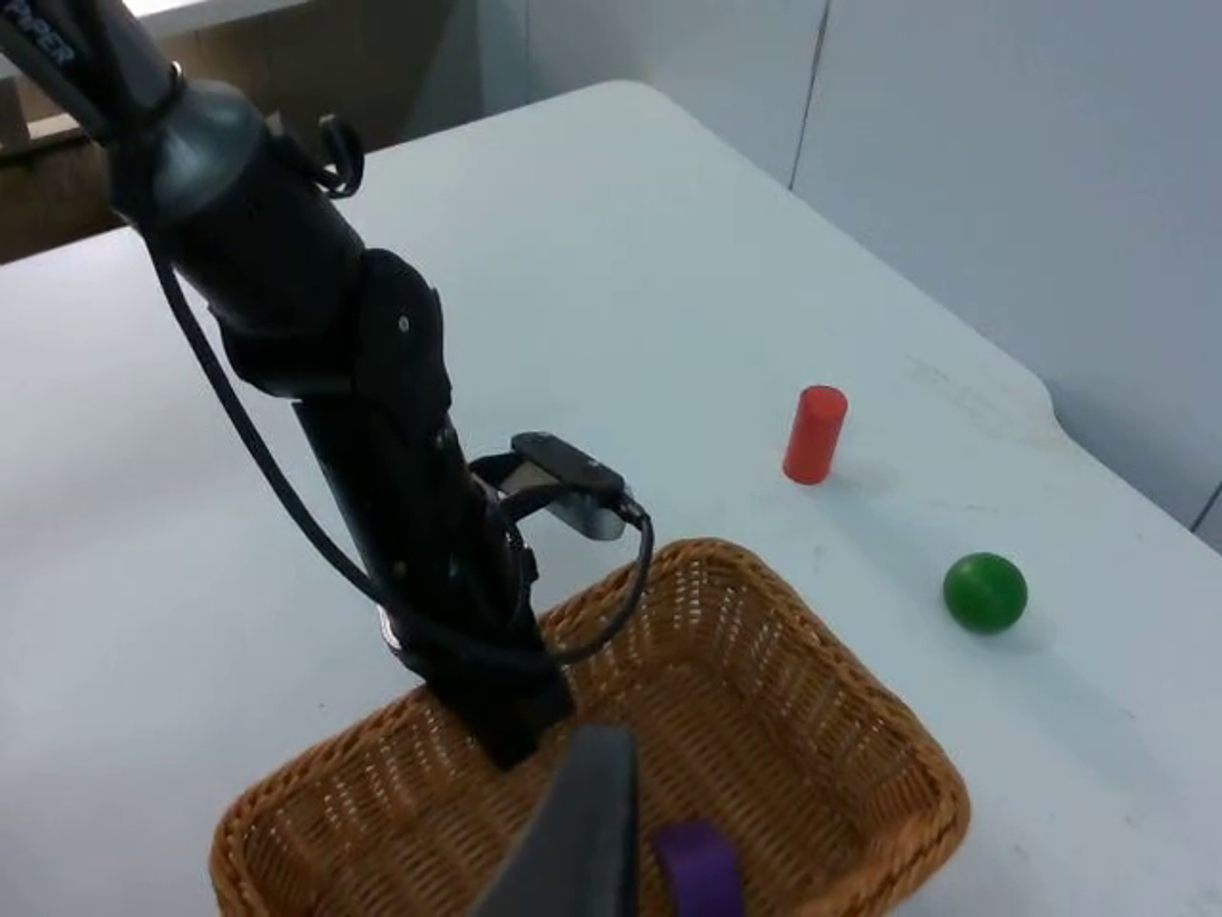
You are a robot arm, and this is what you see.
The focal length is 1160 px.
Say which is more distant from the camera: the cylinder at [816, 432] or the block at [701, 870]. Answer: cylinder
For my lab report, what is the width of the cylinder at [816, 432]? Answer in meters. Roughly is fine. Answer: 0.03
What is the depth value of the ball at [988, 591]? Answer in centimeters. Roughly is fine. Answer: 64
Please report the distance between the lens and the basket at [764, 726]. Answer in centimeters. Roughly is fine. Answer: 61
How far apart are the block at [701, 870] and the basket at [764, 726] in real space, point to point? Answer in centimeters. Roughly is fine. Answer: 11
